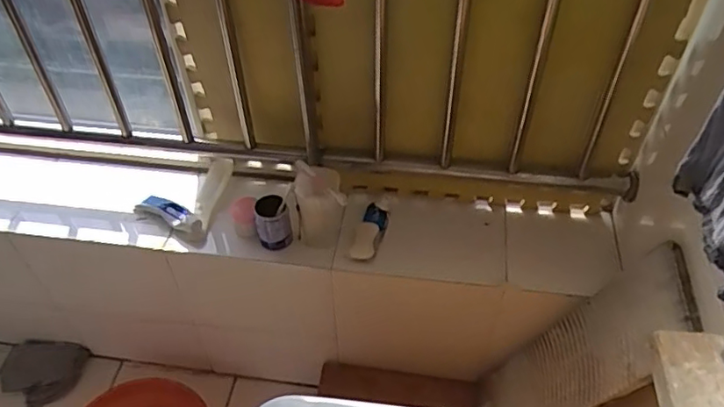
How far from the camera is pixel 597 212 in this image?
1.164 m

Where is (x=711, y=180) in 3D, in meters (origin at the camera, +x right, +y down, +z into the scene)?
(0.364, -0.023, 0.594)

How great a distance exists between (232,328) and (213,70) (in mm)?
566

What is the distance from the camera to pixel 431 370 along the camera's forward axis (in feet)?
4.211

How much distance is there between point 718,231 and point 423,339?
75.2cm

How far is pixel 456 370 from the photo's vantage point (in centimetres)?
126.7

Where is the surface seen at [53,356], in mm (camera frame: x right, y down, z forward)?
(-789, 394, 1454)

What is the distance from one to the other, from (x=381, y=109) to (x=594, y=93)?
370 mm

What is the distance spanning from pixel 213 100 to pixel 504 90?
539 mm

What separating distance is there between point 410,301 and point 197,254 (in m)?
0.431

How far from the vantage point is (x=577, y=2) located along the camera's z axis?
2.803 feet

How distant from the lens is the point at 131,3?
1745mm

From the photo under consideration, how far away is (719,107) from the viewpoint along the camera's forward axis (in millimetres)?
570

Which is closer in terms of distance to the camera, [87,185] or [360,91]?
[360,91]

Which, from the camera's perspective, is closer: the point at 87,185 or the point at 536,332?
the point at 536,332

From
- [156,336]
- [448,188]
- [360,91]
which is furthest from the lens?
[156,336]

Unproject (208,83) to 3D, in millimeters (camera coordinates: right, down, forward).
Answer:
(-284, -220, 1073)

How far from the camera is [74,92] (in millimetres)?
1289

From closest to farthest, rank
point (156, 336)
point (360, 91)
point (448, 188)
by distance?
point (360, 91) → point (448, 188) → point (156, 336)

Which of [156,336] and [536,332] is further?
[156,336]

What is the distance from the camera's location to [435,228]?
1.149m

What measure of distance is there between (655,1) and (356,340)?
0.858 m

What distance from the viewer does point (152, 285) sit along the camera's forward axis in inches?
47.15
